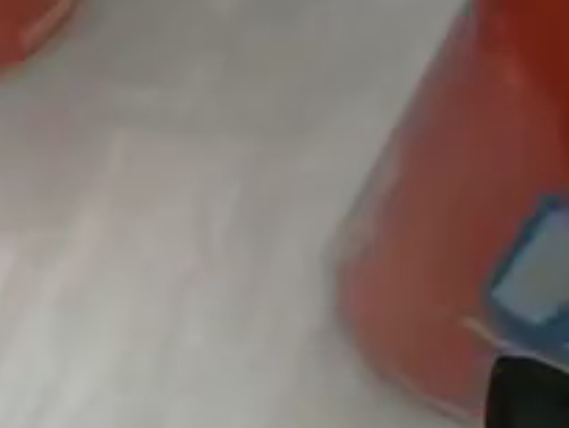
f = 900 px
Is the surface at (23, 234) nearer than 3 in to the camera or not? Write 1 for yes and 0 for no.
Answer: 0
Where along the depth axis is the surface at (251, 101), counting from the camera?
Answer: 9 in
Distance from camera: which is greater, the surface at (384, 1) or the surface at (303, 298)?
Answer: The surface at (384, 1)
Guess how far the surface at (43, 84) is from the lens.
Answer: 9 in
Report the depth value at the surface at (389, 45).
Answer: 9 in
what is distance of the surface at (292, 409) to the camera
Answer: 8 in
